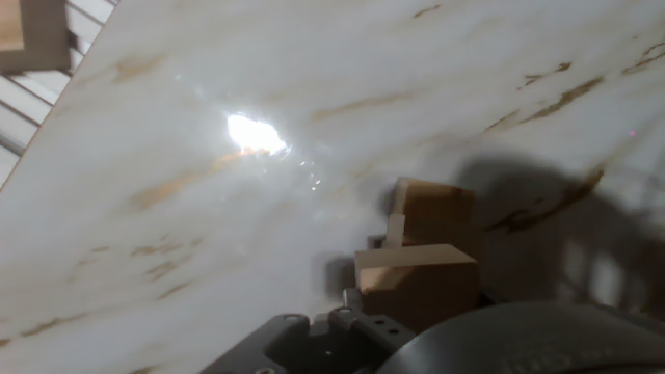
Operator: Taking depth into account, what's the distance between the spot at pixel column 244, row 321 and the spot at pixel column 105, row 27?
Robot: 250mm
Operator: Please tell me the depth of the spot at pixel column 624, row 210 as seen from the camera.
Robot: 389mm
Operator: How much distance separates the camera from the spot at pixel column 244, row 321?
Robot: 373mm
